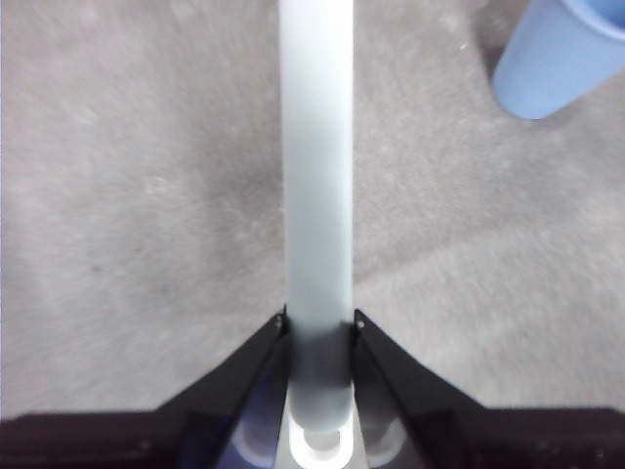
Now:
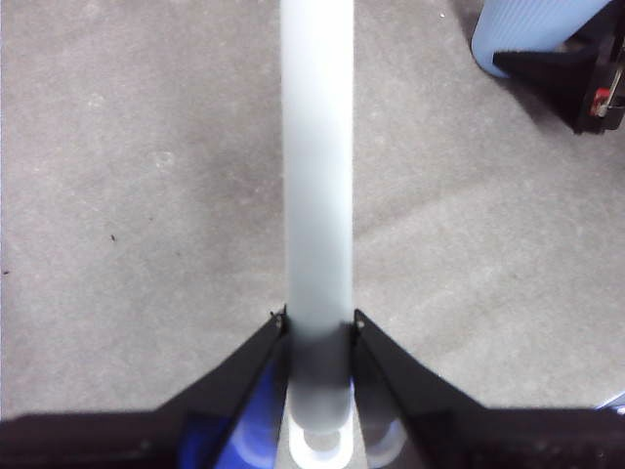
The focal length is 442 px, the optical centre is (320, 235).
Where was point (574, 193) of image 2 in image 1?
[593, 247]
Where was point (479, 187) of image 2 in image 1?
[493, 234]
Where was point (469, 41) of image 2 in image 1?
[490, 76]
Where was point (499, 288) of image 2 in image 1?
[508, 347]
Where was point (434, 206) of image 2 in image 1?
[443, 253]
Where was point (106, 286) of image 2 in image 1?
[84, 323]
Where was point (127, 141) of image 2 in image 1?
[117, 163]
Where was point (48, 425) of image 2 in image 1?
on the gripper
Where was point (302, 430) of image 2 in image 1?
moved
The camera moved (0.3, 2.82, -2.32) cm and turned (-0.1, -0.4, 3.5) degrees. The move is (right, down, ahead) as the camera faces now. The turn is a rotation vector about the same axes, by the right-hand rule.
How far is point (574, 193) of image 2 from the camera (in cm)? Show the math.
In image 1: (593, 247)
Lens distortion: small
With the camera's turn undone = (593, 247) rotated by (0.1, 0.4, -3.5) degrees = (597, 229)
Disparity in y = 229 - 193 = 36 px
Pixels from centre = 229 - 235 = -6 px
Depth = (focal length × move down - pixels from centre × move ahead) / disparity = (442 × 2.82 - (-6) × (-2.32)) / 36 = (1246.44 - 13.92) / 36 = 1232.52 / 36 = 34.2 cm
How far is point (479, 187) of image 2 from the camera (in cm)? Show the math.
In image 1: (493, 234)
Lens distortion: small
With the camera's turn undone = (493, 234) rotated by (0.1, 0.4, -3.5) degrees = (496, 223)
Disparity in y = 223 - 187 = 36 px
Pixels from centre = 223 - 235 = -12 px
Depth = (focal length × move down - pixels from centre × move ahead) / disparity = (442 × 2.82 - (-12) × (-2.32)) / 36 = (1246.44 - 27.84) / 36 = 1218.6 / 36 = 33.8 cm
